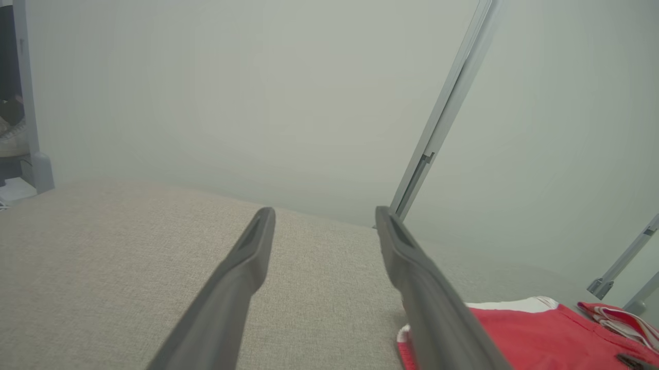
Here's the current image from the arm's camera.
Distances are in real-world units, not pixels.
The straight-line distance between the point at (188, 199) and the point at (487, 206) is 82 cm.
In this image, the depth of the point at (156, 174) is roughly 65 cm.
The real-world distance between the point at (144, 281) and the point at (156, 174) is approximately 50 cm.
